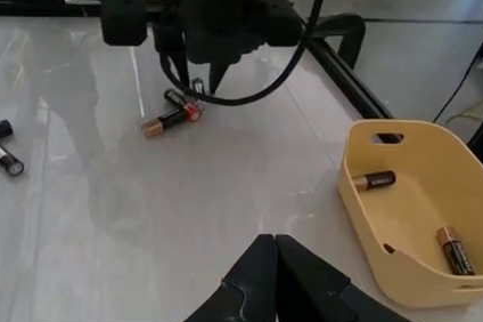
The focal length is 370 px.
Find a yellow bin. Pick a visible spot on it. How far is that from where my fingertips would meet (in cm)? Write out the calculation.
Where the fingertips would meet: at (273, 250), depth ~ 10.9 cm
Yellow bin: at (444, 192), depth ~ 32.2 cm
Ahead = object depth - fingertip depth = 32.2 - 10.9 = 21.3 cm
Right of the fingertips ~ 17.1 cm
Down from the fingertips ~ -1.4 cm
Distance = sqrt(ahead**2 + right**2 + down**2) = sqrt(21.3**2 + 17.1**2 + (-1.4)**2) = 27.4 cm
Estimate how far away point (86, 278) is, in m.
0.253
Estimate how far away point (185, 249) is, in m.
0.278
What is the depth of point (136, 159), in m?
0.338
